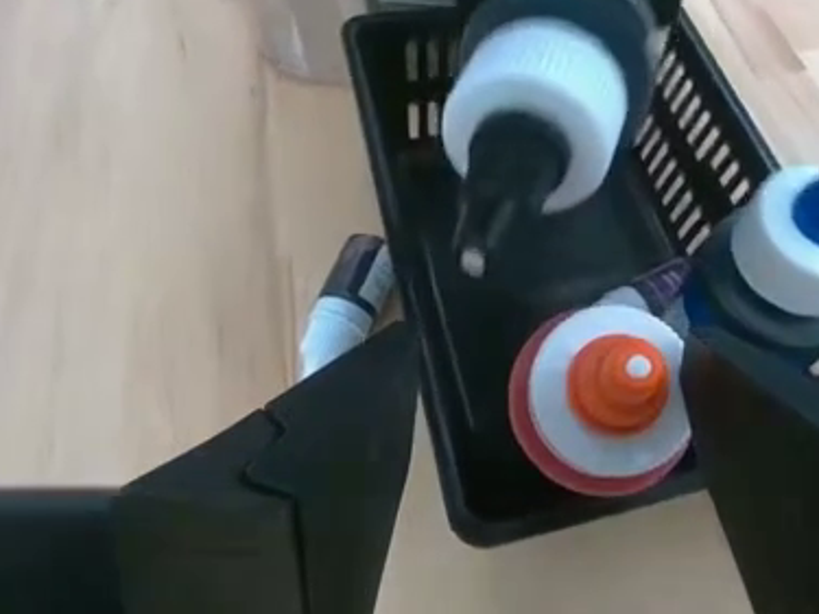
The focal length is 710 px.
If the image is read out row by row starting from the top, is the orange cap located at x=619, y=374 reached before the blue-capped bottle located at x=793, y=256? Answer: no
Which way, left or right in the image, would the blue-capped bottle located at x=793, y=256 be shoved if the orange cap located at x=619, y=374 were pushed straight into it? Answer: right
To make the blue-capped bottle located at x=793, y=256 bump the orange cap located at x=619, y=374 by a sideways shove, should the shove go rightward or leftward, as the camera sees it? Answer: leftward
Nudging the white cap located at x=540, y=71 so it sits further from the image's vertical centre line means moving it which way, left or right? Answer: right
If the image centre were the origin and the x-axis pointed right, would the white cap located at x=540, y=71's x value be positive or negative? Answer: positive
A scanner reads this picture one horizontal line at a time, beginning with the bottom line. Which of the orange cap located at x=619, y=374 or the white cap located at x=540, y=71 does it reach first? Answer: the orange cap
